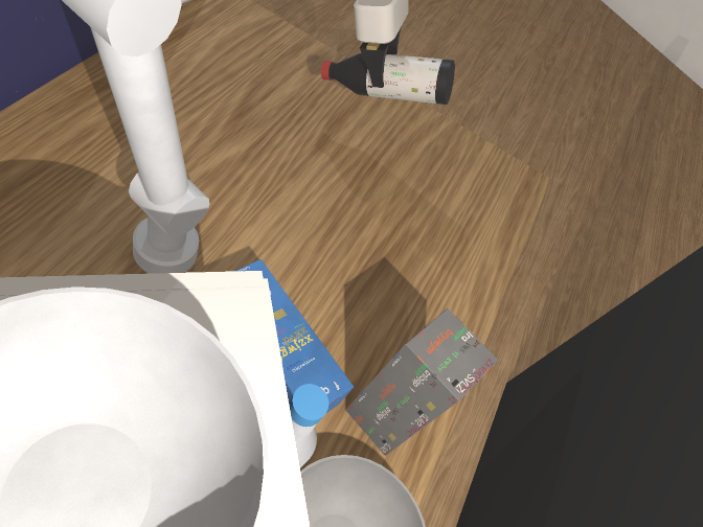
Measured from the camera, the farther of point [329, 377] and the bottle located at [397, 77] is the bottle located at [397, 77].
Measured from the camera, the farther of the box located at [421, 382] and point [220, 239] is point [220, 239].
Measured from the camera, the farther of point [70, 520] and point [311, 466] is point [311, 466].
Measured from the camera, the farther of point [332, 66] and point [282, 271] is point [332, 66].
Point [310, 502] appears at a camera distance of 62 centimeters.
